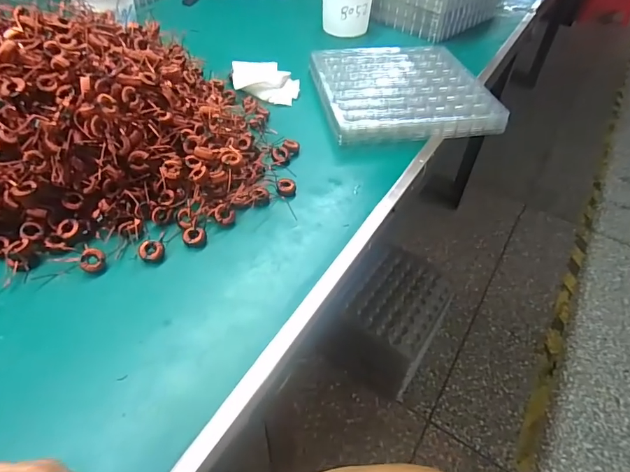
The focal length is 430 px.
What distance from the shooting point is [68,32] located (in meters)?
0.54

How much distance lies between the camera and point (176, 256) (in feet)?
1.70

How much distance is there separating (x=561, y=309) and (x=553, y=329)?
0.09 meters

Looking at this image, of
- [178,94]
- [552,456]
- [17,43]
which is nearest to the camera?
[17,43]

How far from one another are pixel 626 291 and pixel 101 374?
157.6 cm

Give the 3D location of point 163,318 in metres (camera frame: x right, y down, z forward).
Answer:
(-0.161, 0.087, 0.466)

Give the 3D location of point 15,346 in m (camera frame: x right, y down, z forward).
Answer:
(-0.292, 0.107, 0.428)

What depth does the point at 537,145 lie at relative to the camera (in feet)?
6.46

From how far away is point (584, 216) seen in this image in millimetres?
1617

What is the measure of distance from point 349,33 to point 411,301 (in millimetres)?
668

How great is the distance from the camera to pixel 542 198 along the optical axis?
1704 mm

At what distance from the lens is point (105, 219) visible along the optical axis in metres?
0.53

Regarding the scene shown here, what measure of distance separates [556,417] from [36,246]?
1.22 m

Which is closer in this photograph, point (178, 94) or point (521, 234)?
point (178, 94)

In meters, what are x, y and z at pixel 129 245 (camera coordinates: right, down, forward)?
(-0.223, 0.010, 0.518)

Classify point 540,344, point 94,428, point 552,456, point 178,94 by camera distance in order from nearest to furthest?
1. point 94,428
2. point 178,94
3. point 552,456
4. point 540,344

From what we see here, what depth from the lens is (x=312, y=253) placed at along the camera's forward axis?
0.53 m

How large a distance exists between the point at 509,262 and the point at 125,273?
131.4cm

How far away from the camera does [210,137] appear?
59.1 cm

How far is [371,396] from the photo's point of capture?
1.14m

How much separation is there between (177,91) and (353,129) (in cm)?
27.7

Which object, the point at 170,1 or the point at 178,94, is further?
the point at 170,1

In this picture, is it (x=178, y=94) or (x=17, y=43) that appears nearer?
(x=17, y=43)
